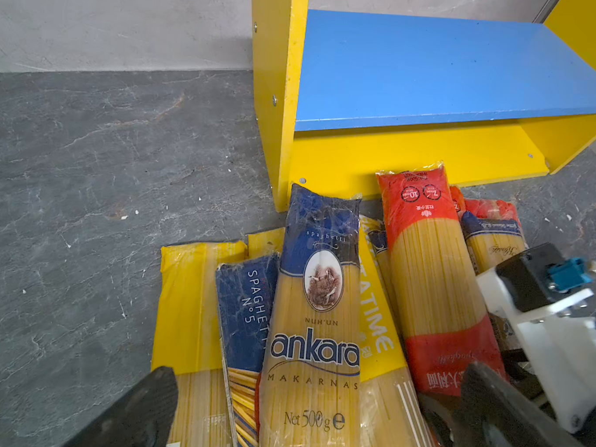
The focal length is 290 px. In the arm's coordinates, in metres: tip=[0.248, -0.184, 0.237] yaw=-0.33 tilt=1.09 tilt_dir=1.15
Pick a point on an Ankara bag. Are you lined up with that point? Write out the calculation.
Ankara bag: at (310, 354)
Where the gripper would land if it went straight down: (282, 418)
Offset right in the picture ≈ 0.019 m
Offset up in the picture ≈ 0.040 m
Picture right, in the arm's axes = (cos(yaw), sin(yaw)) = (cos(-0.33), sin(-0.33)) = (0.946, -0.324)
Picture up, in the arm's axes = (-sin(yaw), cos(yaw)) = (0.324, 0.946)
Move = offset right × picture right + offset up × picture up = 0.019 × (0.946, -0.324) + 0.040 × (0.324, 0.946) = (0.031, 0.032) m
New position = tip + move = (0.248, -0.184) + (0.031, 0.032) = (0.279, -0.152) m
Length of the move = √(0.031² + 0.032²) = 0.045 m
Lined up (within 0.02 m)? 0.045 ≥ 0.02, so no
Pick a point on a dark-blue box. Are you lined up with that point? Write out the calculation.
Dark-blue box: at (246, 313)
Where the gripper would land if it went straight down: (282, 418)
Offset right in the picture ≈ -0.036 m
Offset up in the picture ≈ 0.074 m
Picture right, in the arm's axes = (cos(yaw), sin(yaw)) = (cos(-0.33), sin(-0.33)) = (0.946, -0.324)
Picture up, in the arm's axes = (-sin(yaw), cos(yaw)) = (0.324, 0.946)
Move = offset right × picture right + offset up × picture up = -0.036 × (0.946, -0.324) + 0.074 × (0.324, 0.946) = (-0.010, 0.082) m
New position = tip + move = (0.248, -0.184) + (-0.010, 0.082) = (0.238, -0.102) m
Length of the move = √((-0.010)² + 0.082²) = 0.083 m
Lined up (within 0.02 m)? 0.083 ≥ 0.02, so no
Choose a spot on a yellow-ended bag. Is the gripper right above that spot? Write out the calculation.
Yellow-ended bag: at (187, 295)
Where the gripper would land if it went straight down: (282, 418)
Offset right in the picture ≈ -0.097 m
Offset up in the picture ≈ 0.100 m
Picture right, in the arm's axes = (cos(yaw), sin(yaw)) = (cos(-0.33), sin(-0.33)) = (0.946, -0.324)
Picture up, in the arm's axes = (-sin(yaw), cos(yaw)) = (0.324, 0.946)
Move = offset right × picture right + offset up × picture up = -0.097 × (0.946, -0.324) + 0.100 × (0.324, 0.946) = (-0.059, 0.126) m
New position = tip + move = (0.248, -0.184) + (-0.059, 0.126) = (0.189, -0.058) m
Length of the move = √((-0.059)² + 0.126²) = 0.139 m
Lined up (within 0.02 m)? 0.139 ≥ 0.02, so no
